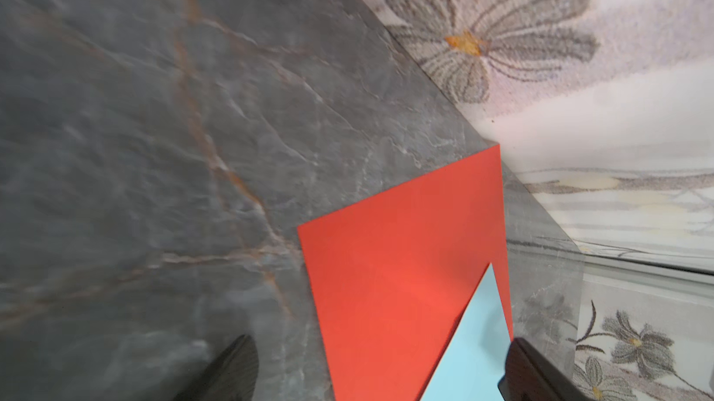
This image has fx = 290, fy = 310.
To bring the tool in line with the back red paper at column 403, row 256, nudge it right.
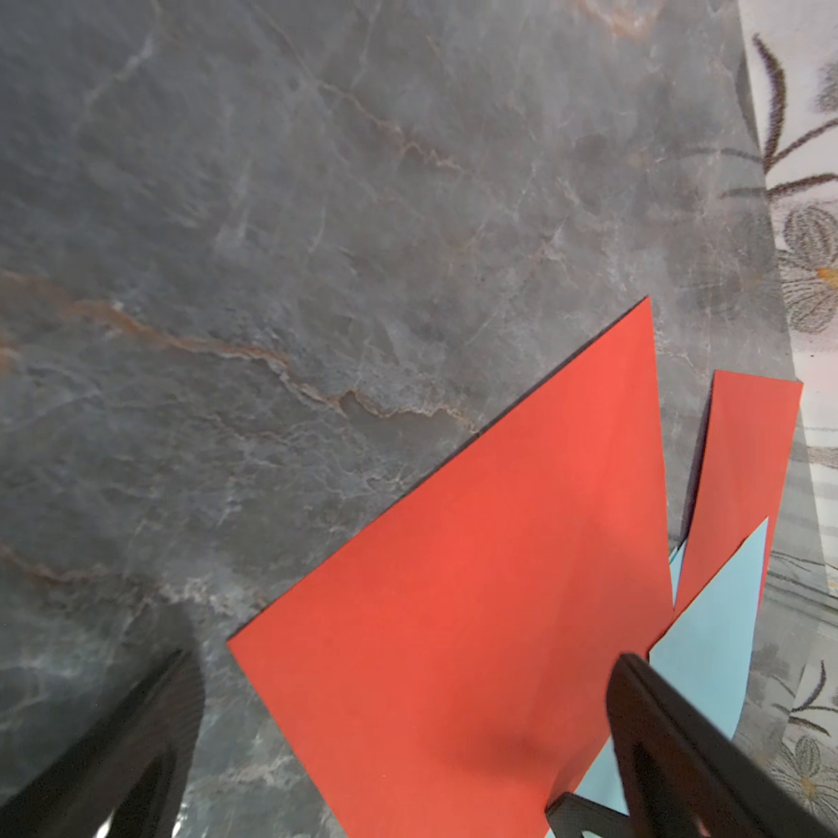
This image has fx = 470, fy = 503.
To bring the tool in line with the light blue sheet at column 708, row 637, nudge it right.
